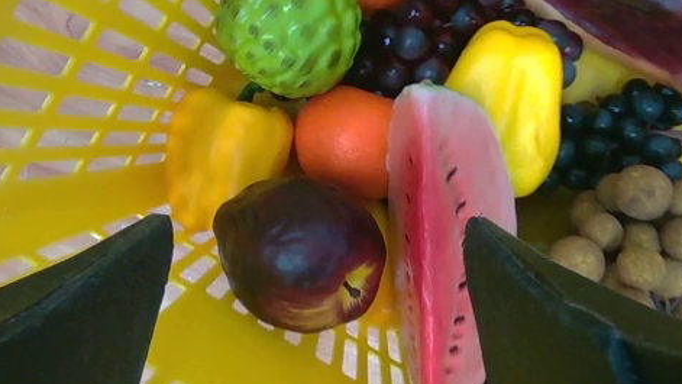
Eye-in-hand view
The straight-line distance between the gripper tips and the green fruit seen at [288, 19] is 15 centimetres.
